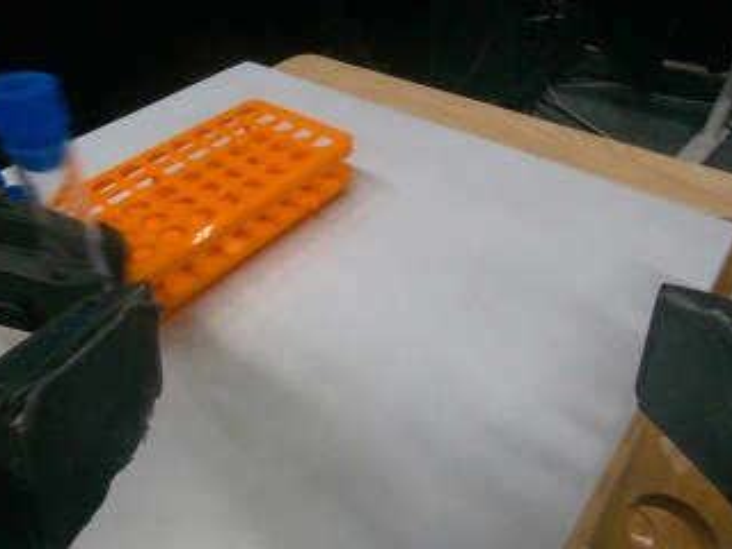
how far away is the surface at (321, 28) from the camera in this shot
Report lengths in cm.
155.6 cm.
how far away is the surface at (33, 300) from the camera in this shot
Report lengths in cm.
13.0 cm.
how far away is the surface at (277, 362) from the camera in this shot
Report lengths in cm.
28.7 cm.
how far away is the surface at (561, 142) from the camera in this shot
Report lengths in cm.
47.3 cm.
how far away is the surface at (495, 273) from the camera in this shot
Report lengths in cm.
32.8 cm.
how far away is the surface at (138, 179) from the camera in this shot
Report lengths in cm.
35.0 cm.
